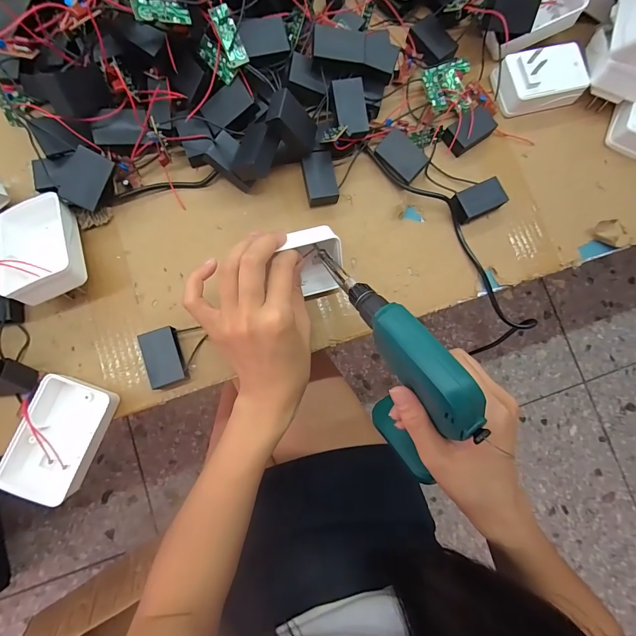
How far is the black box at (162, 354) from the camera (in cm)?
30.5
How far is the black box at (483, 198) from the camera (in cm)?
35.4
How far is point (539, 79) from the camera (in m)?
0.34
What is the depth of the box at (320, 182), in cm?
34.3
